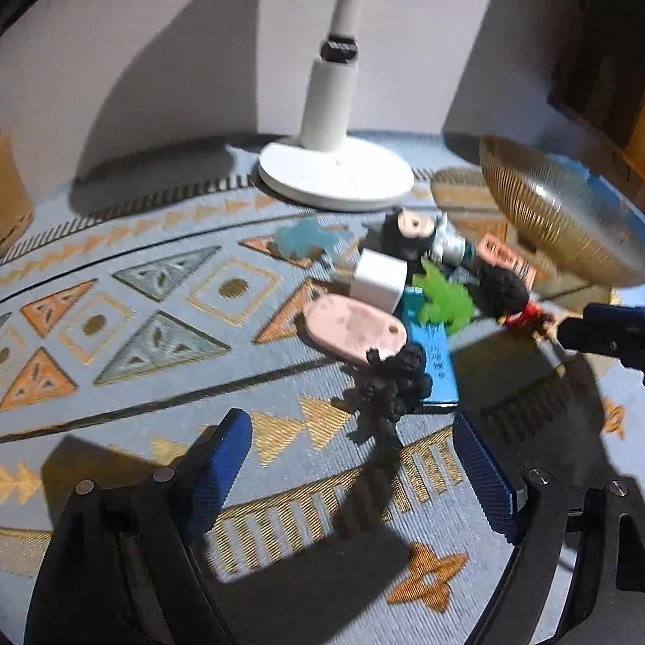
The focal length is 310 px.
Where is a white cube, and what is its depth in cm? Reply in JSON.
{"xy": [378, 281], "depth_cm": 16.8}
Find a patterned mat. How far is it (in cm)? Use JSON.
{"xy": [155, 348], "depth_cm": 14.6}
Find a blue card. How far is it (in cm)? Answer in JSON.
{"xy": [432, 357], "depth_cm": 16.0}
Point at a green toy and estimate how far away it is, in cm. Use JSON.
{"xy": [445, 298], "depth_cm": 17.0}
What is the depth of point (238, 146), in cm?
29.4
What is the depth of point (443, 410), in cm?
15.6
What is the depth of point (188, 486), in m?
0.066
